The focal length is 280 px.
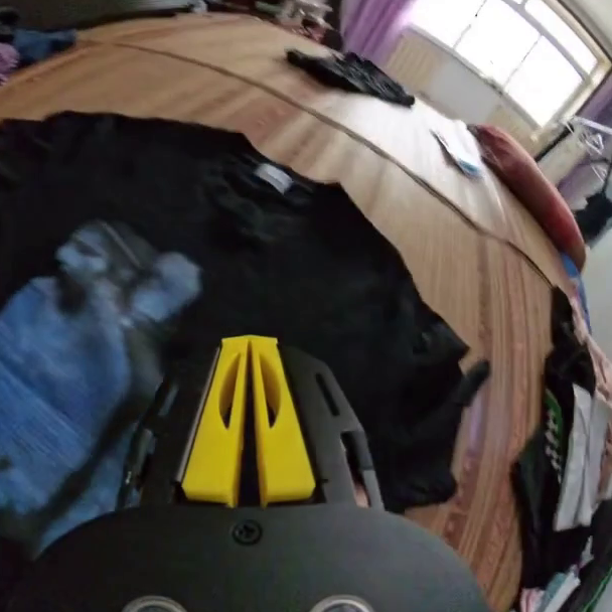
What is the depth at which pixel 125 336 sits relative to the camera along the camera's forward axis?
0.743 ft

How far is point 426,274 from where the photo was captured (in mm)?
464

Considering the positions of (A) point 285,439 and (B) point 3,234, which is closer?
(A) point 285,439

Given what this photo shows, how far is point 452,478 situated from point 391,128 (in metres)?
0.859

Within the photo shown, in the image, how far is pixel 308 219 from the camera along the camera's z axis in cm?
40.9

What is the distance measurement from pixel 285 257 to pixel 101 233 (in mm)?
228

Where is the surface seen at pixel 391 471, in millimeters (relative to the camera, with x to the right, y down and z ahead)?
(102, 182, 288)

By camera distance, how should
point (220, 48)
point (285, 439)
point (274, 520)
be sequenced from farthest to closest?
point (220, 48) → point (285, 439) → point (274, 520)

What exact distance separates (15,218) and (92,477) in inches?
12.34

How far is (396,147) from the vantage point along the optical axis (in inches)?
26.73

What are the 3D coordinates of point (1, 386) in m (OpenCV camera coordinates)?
(-0.265, 0.075, 0.150)

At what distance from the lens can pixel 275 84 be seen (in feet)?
1.980

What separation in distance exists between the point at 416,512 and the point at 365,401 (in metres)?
0.156

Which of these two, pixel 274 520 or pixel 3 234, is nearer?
pixel 274 520

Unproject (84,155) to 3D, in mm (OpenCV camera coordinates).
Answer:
(-305, -220, 289)

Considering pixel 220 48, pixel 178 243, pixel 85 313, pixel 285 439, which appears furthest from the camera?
pixel 220 48

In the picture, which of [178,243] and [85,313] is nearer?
[85,313]

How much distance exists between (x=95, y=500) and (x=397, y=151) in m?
0.862

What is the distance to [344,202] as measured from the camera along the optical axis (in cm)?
44.3

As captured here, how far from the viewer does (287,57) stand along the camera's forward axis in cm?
76.1

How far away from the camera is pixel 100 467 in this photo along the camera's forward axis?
0.178 m

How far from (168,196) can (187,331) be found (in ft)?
0.605

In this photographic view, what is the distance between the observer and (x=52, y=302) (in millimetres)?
202
